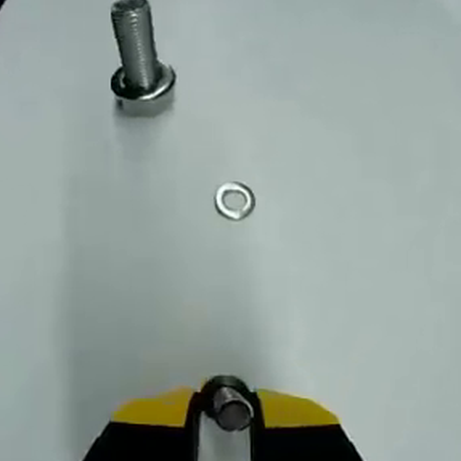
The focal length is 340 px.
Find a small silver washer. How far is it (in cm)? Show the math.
Pixel: (235, 199)
Edges: (214, 201), (254, 201)
Size in pixels = 254 - 214 = 40 px
True size ≈ 2.0 cm
Depth = focal length * true size / size in pixels = 340 * 2.0 / 40 = 17.0 cm
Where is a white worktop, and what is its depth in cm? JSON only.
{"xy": [445, 228], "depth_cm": 17.1}
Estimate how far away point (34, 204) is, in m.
0.168
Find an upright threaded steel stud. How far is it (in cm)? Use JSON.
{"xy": [137, 55], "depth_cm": 15.4}
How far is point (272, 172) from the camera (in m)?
0.179
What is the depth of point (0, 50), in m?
0.225
